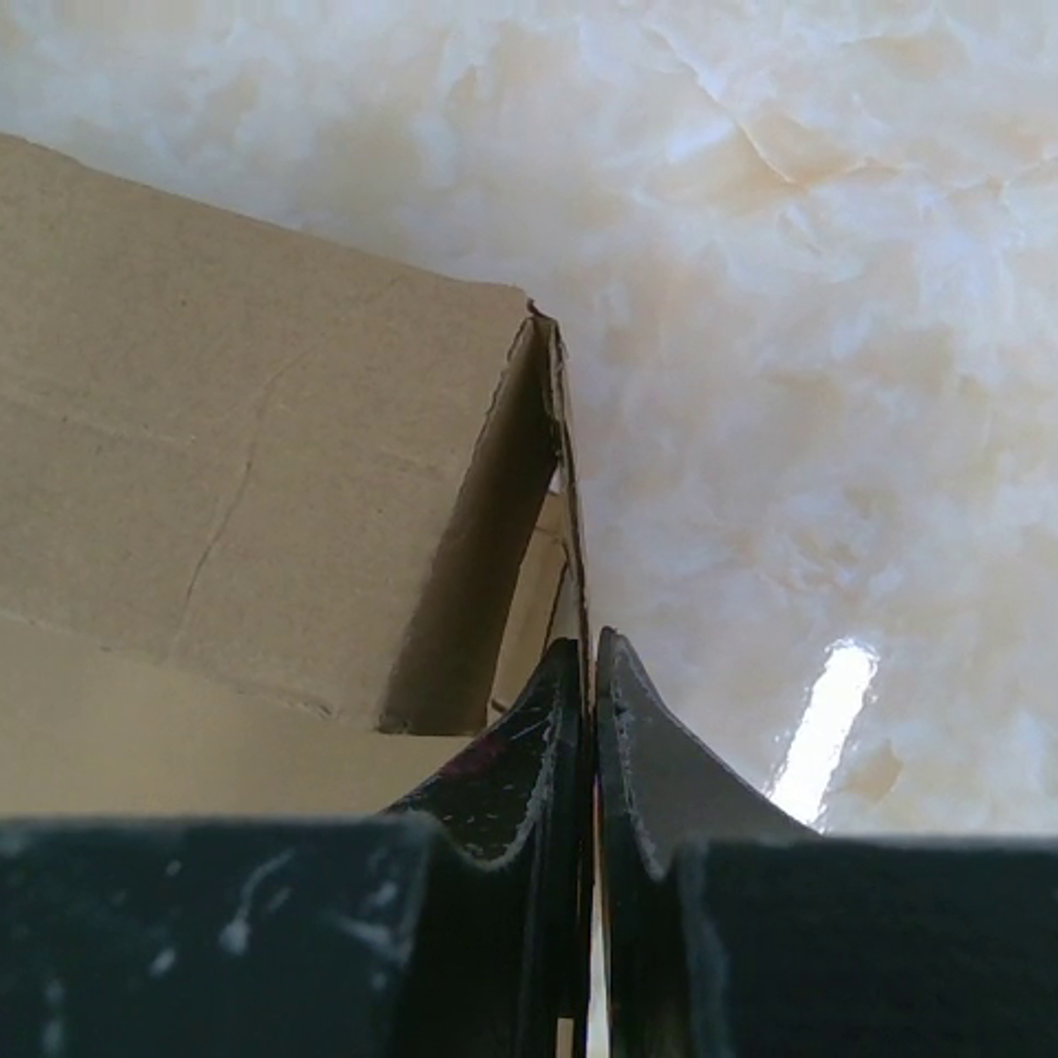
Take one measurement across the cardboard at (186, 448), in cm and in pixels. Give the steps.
Real size ≈ 5.7 cm
Opposite edges: (125, 649), (255, 223)
Size in pixels = √((255 - 125)² + (649 - 223)²) = 445 px
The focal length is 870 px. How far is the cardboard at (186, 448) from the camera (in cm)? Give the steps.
Distance from the camera = focal length · real size / size in pixels = 870 · 5.7 / 445 = 11.1 cm
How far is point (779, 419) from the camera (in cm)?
28.9
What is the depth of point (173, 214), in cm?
11.2
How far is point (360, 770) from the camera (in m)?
0.287
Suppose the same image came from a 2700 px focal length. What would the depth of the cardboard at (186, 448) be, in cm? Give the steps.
Distance from the camera = focal length · real size / size in pixels = 2700 · 5.7 / 445 = 34.6 cm
